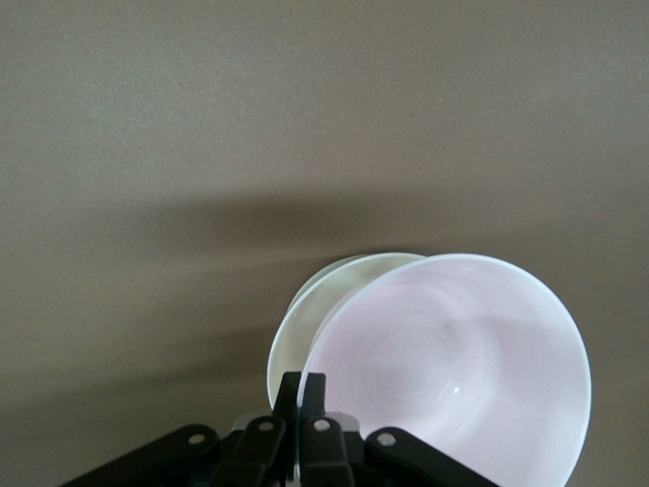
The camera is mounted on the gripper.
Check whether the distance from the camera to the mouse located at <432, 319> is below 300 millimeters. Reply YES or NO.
mouse not visible

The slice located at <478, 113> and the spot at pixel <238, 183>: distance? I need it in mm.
no slice visible

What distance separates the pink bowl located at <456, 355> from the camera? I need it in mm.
approx. 198 millimeters

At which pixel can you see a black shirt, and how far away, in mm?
can't see any black shirt

